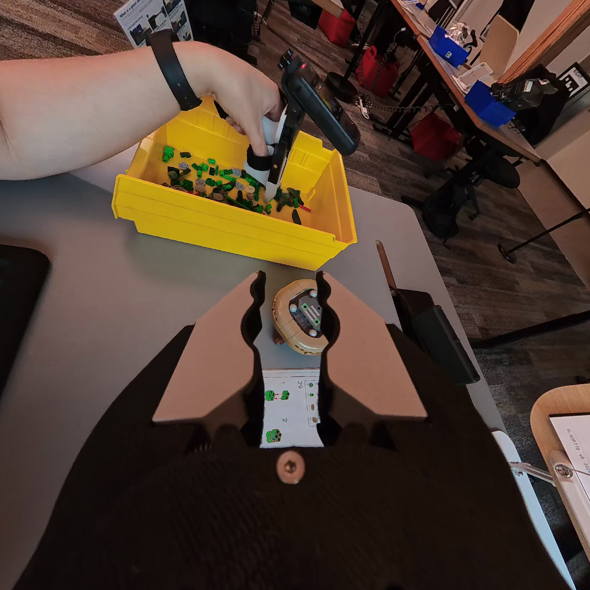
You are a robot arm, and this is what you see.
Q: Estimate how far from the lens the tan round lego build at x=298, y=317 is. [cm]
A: Approximately 31.2 cm.
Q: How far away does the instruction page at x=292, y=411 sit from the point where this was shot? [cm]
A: Approximately 30.4 cm.
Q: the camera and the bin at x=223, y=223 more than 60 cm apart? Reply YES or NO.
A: NO.
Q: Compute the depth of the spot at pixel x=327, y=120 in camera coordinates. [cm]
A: Approximately 30.4 cm.
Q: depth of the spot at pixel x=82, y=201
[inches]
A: Approximately 12.4 in.
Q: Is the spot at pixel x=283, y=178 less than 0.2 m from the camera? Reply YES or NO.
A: NO.
